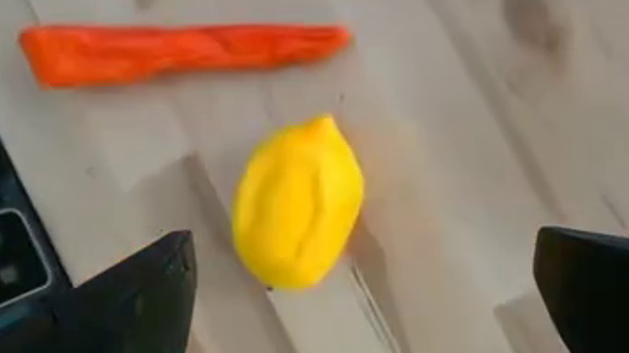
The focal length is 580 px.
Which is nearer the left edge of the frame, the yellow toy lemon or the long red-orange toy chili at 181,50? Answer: The long red-orange toy chili.
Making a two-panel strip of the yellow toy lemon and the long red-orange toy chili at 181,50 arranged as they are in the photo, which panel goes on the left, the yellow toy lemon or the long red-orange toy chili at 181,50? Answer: The long red-orange toy chili.
